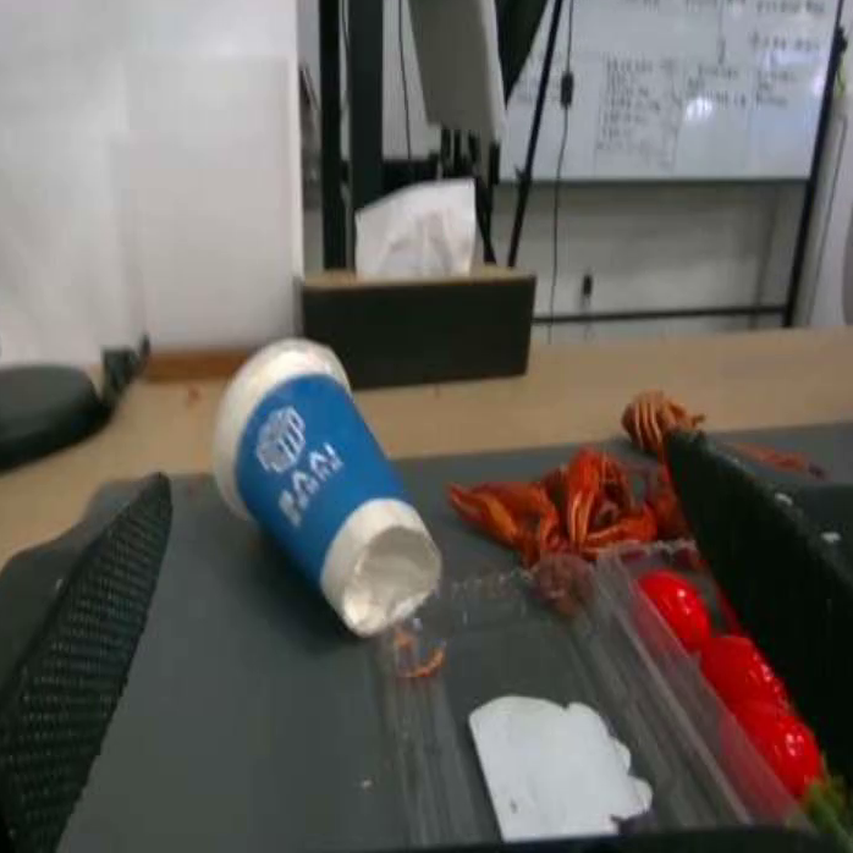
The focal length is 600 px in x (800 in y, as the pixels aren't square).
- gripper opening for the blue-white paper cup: 71 mm.
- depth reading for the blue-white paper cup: 292 mm.
